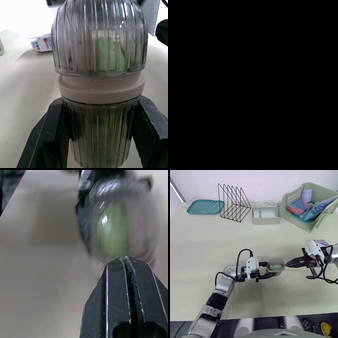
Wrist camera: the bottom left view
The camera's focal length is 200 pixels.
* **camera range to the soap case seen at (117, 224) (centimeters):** 12.2
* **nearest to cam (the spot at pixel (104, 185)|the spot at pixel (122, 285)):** spot at pixel (122, 285)
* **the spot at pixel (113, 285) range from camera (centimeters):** 6.8
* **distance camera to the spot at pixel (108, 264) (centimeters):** 7.9
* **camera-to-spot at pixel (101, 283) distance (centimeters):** 7.1
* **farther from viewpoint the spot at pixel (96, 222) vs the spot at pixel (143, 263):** spot at pixel (96, 222)
